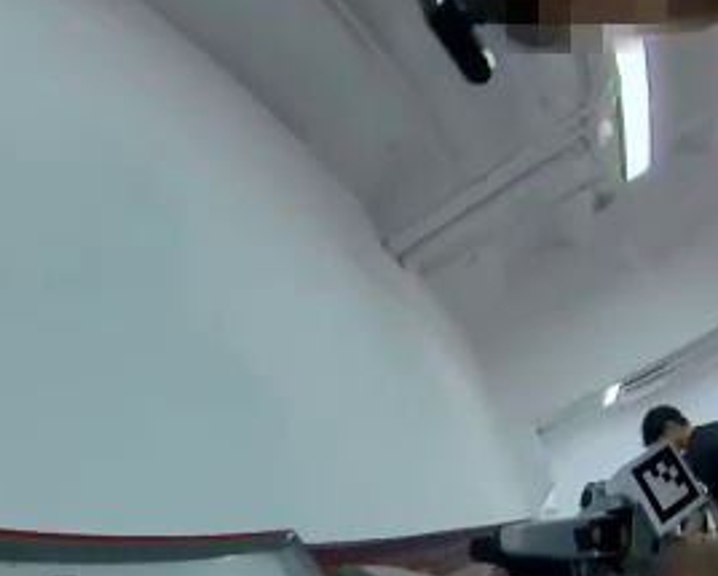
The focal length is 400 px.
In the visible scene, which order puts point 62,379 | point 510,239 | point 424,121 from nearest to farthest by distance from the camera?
point 62,379
point 424,121
point 510,239

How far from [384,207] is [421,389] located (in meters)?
1.255

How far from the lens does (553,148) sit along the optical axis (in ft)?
6.818

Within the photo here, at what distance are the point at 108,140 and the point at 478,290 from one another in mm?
3288

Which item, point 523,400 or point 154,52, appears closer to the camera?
point 154,52

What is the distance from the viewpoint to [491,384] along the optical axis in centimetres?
353.8

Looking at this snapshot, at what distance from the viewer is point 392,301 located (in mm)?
1686

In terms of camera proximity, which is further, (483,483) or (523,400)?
(523,400)

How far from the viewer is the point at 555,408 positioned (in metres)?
3.261

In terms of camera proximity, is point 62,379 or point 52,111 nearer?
point 62,379

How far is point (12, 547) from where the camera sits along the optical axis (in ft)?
0.546

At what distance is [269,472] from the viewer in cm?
48.2

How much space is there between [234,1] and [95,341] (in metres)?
1.526

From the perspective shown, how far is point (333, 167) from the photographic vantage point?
2131mm

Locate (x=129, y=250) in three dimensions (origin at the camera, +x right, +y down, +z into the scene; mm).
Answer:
(-289, -60, 471)

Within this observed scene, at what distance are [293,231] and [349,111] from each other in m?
1.085

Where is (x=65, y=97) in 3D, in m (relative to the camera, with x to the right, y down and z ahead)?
(-0.441, -0.341, 0.532)

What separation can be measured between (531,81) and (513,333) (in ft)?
6.638

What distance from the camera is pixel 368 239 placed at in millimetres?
1941

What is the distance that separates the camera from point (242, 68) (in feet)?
5.151

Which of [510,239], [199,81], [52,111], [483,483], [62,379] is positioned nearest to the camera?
[62,379]

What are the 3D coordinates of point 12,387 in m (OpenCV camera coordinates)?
(-0.277, 0.072, 0.239)

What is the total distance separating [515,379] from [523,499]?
1.002 m
